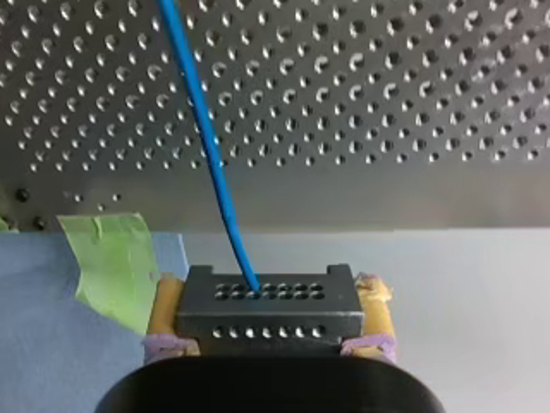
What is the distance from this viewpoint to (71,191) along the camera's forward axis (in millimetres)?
385

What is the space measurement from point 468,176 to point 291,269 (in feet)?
0.52

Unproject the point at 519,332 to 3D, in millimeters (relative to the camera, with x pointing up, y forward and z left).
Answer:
(-113, 467, -219)

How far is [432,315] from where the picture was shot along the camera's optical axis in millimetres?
461

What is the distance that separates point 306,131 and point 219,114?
2.24 inches

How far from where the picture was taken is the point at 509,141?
32.7 cm

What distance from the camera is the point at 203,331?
0.10 metres

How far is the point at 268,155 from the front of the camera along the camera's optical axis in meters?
0.35

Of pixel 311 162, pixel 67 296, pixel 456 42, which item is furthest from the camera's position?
pixel 67 296

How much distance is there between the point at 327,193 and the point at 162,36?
0.15 m

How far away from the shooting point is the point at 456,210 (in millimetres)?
370

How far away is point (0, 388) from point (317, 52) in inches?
21.48

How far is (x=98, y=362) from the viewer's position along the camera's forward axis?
55.9 centimetres

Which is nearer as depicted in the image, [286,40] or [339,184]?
[286,40]

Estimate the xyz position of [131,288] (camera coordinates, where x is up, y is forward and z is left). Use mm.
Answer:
(-69, 433, 121)

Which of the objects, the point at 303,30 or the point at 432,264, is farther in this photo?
the point at 432,264

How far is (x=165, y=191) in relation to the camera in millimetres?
378

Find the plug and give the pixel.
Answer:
[267,302]
